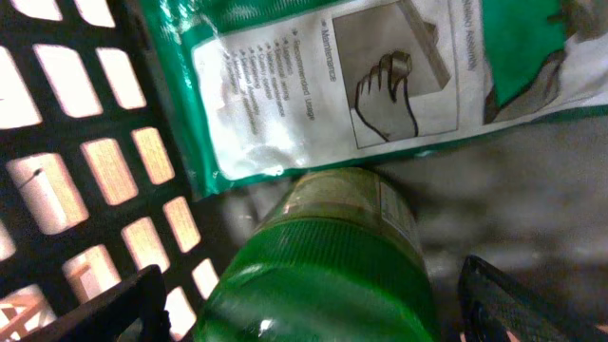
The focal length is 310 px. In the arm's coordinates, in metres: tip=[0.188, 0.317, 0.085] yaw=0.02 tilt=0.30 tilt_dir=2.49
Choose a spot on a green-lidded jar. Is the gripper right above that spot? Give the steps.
Green-lidded jar: pixel (324, 281)
Spot straight below the gripper: (301, 280)
Error right in the image ≈ 0.010 m
Error up in the image ≈ 0.015 m
Image right, in the arm's axes = (cos(yaw), sin(yaw)) = (cos(0.02), sin(0.02)) = (1.000, 0.020)
Image up, in the arm's axes = (-sin(yaw), cos(yaw)) = (-0.020, 1.000)
Move = error right × image right + error up × image up = 0.010 × (1.000, 0.020) + 0.015 × (-0.020, 1.000) = (0.010, 0.015) m
Target = tip + move = (0.188, 0.317) + (0.010, 0.015) = (0.198, 0.332) m
Distance to move = √(0.010² + 0.015²) = 0.018 m
Lined up (within 0.02 m)? 0.018 < 0.02, so yes
